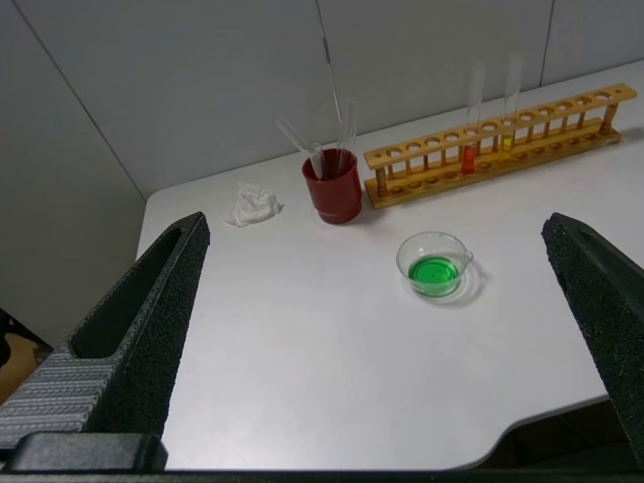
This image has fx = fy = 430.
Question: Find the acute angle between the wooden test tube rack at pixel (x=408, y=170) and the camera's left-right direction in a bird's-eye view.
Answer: about 9 deg

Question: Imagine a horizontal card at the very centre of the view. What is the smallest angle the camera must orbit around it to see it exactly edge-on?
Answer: about 45 deg

